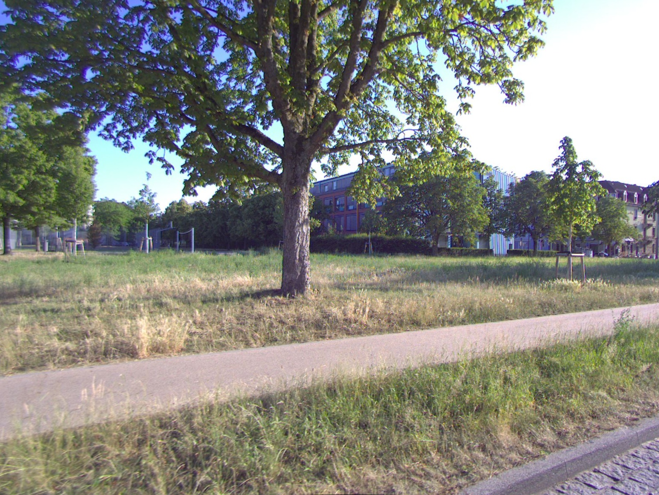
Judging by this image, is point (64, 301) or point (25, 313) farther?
point (64, 301)

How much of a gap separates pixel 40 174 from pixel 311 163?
69.7 feet

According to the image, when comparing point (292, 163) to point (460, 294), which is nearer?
point (292, 163)

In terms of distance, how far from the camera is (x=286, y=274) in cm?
793

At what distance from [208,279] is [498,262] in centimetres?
1154

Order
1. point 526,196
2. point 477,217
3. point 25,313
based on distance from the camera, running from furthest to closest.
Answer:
point 526,196 > point 477,217 > point 25,313

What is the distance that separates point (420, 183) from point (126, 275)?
110ft

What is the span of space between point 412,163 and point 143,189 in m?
24.1

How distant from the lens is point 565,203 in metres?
12.4

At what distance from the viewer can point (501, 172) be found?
222 ft

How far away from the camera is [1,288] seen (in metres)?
8.11

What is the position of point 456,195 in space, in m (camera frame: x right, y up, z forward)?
(11.96, 4.69, 37.52)

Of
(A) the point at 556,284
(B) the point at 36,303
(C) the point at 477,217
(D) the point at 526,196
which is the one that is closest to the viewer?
(B) the point at 36,303

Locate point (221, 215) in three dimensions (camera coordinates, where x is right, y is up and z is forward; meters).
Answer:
(-18.05, 5.22, 69.59)

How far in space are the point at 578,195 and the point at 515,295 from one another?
514cm

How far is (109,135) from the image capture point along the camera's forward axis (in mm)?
9766

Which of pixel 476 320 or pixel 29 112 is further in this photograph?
pixel 29 112

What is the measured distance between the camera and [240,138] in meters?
7.45

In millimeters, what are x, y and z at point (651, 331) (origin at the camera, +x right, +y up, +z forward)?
(4966, -1244, 5976)

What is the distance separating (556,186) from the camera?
1235cm

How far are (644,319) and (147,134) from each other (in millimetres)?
11322

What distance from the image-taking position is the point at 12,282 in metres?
8.87

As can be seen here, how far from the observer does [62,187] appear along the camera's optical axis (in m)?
21.8
